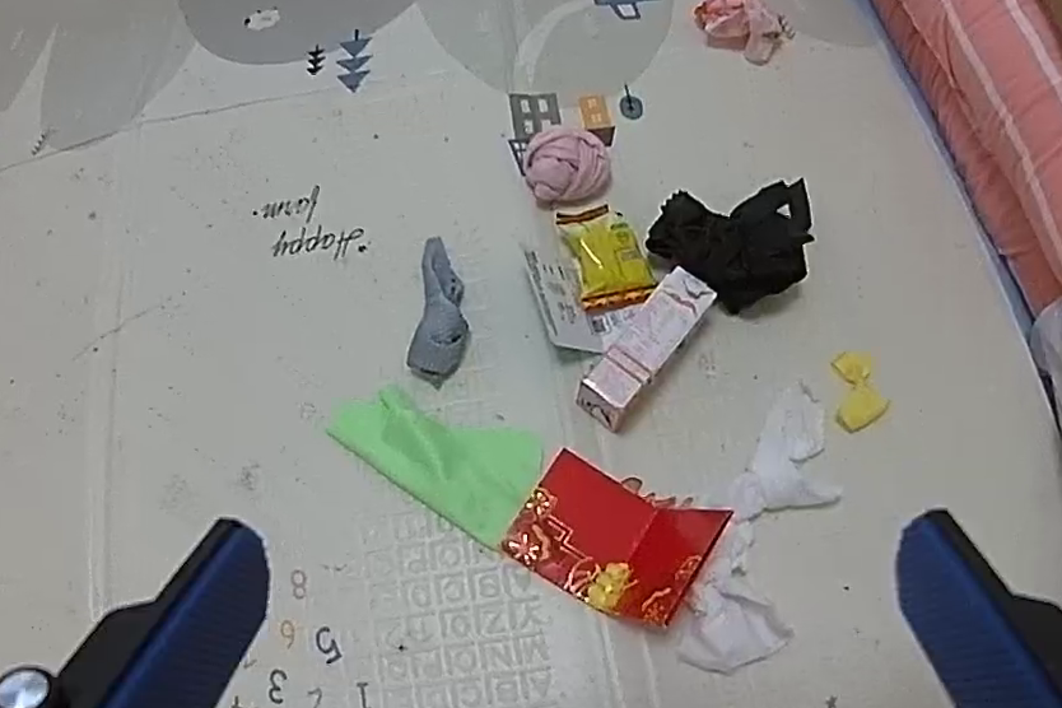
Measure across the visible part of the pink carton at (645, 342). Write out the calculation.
Actual size: about 12.8 cm
Opposite edges: (591, 414), (695, 278)
Size in the image = sqrt((695 - 591)^2 + (414 - 278)^2) = 171 px
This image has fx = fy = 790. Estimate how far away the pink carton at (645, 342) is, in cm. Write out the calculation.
Depth = focal length * actual size / size in the image = 790 * 12.8 / 171 = 59.1 cm
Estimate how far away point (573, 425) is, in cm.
57.8
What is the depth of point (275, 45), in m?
0.766
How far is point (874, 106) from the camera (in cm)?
73.2
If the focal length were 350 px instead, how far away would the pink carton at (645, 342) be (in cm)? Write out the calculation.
Depth = focal length * actual size / size in the image = 350 * 12.8 / 171 = 26.2 cm
